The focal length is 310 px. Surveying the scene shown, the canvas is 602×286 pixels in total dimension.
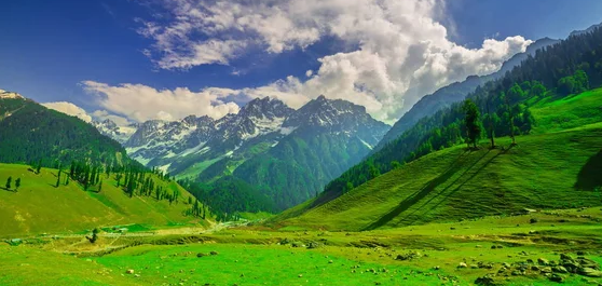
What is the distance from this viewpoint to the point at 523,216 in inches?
2552

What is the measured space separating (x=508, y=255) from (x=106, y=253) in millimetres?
64101

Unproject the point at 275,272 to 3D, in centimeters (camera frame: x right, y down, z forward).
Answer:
(-262, 1324, 3167)

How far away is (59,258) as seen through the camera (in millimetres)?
35711

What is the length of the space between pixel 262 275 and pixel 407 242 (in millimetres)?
29759

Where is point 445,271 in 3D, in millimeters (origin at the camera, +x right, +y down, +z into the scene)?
(13474, 12065, 29499)

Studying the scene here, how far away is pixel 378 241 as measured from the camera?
2102 inches

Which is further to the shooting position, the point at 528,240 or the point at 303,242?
the point at 303,242

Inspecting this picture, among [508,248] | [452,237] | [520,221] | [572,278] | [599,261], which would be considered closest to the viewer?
[572,278]

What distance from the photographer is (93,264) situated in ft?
113

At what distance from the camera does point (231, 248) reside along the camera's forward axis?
51.0 meters

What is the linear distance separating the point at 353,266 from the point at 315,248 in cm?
1605

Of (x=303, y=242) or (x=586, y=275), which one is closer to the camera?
(x=586, y=275)

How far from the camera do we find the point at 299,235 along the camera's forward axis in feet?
221

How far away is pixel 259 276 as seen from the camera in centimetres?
3000

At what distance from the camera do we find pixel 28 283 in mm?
22523

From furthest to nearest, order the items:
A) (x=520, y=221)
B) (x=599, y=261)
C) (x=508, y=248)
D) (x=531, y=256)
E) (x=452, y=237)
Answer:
(x=520, y=221) → (x=452, y=237) → (x=508, y=248) → (x=531, y=256) → (x=599, y=261)

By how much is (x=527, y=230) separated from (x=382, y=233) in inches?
912

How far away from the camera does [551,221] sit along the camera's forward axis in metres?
57.0

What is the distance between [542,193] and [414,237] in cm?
4743

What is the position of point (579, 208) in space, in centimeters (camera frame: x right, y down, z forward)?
(5672, 1346, 6490)

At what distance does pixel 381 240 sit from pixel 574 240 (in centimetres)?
2536
